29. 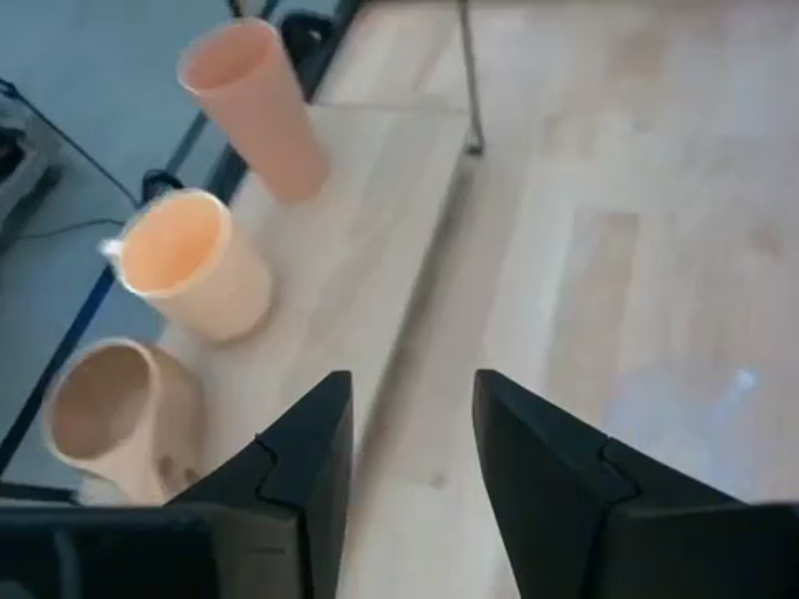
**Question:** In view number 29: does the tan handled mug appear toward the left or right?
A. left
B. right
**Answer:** A

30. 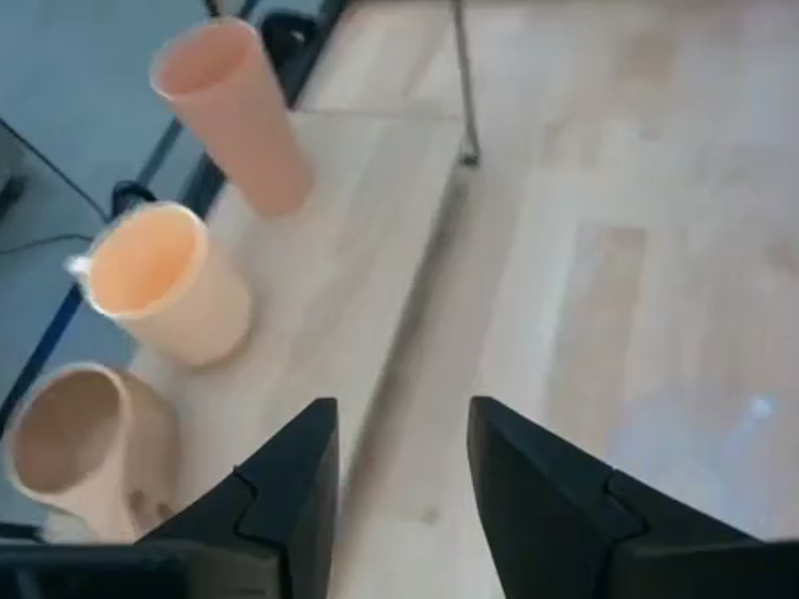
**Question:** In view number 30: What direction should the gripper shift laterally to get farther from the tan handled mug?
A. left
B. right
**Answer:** B

